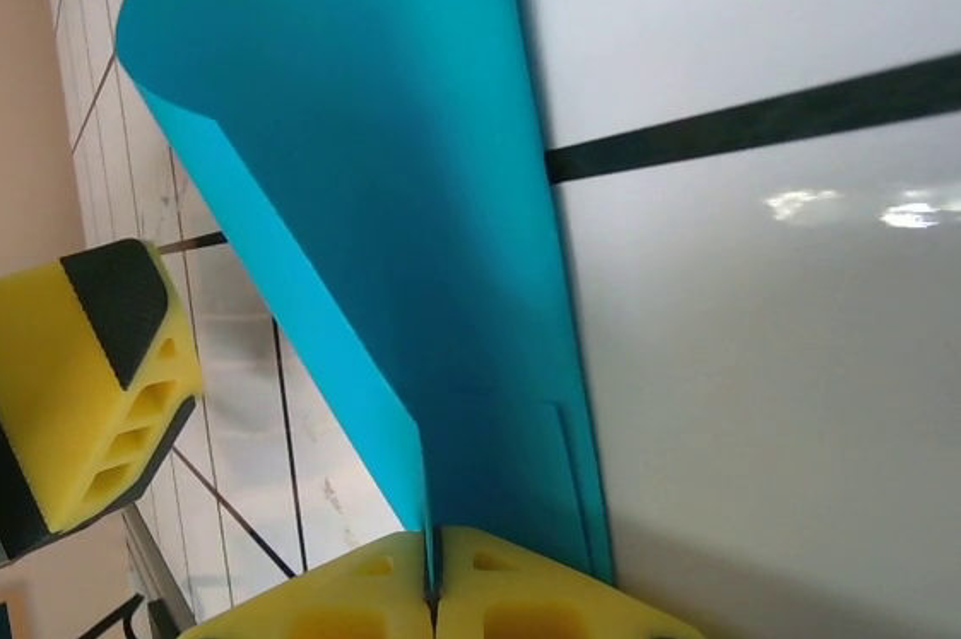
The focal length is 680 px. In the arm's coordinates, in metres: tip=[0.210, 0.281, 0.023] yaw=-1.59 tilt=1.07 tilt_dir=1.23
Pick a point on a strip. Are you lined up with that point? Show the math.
Strip: pixel (931, 87)
Spot straight below the gripper: (510, 542)
Gap right in the picture ≈ 0.049 m
Gap up in the picture ≈ 0.058 m
Picture right, in the arm's axes = (cos(yaw), sin(yaw)) = (cos(-1.59), sin(-1.59)) = (-0.019, -1.000)
Picture up, in the arm's axes = (-sin(yaw), cos(yaw)) = (1.000, -0.019)
Move = gap right × picture right + gap up × picture up = 0.049 × (-0.019, -1.000) + 0.058 × (1.000, -0.019) = (0.057, -0.050) m
New position = tip + move = (0.210, 0.281) + (0.057, -0.050) = (0.267, 0.231) m
Distance to move = √(0.057² + (-0.050)²) = 0.076 m
Lined up (within 0.02 m)? 0.076 ≥ 0.02, so no
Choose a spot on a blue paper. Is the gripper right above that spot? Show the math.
Blue paper: pixel (324, 55)
Spot straight below the gripper: (510, 542)
Gap right in the picture ≈ -0.009 m
Gap up in the picture ≈ 0.069 m
Picture right, in the arm's axes = (cos(yaw), sin(yaw)) = (cos(-1.59), sin(-1.59)) = (-0.019, -1.000)
Picture up, in the arm's axes = (-sin(yaw), cos(yaw)) = (1.000, -0.019)
Move = gap right × picture right + gap up × picture up = -0.009 × (-0.019, -1.000) + 0.069 × (1.000, -0.019) = (0.069, 0.008) m
New position = tip + move = (0.210, 0.281) + (0.069, 0.008) = (0.279, 0.289) m
Distance to move = √(0.069² + 0.008²) = 0.069 m
Lined up (within 0.02 m)? 0.069 ≥ 0.02, so no
